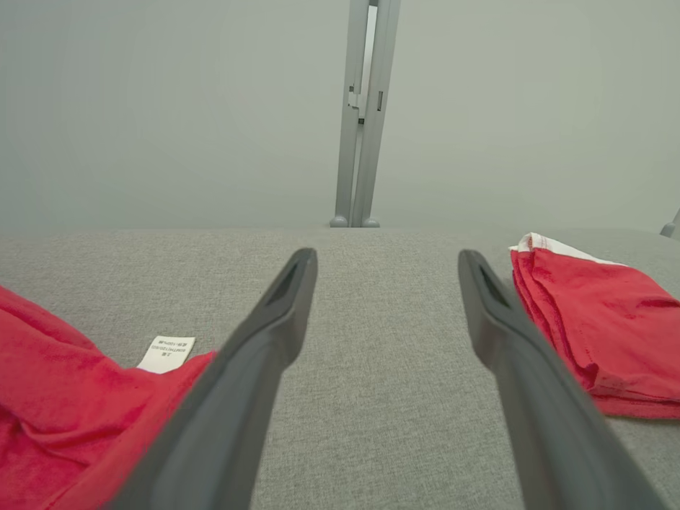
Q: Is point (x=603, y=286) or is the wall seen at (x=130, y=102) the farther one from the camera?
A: wall seen at (x=130, y=102)
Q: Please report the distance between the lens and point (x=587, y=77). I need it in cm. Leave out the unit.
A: 68.5
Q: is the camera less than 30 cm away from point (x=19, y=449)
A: yes
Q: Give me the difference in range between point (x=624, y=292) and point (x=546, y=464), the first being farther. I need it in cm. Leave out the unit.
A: 23.4
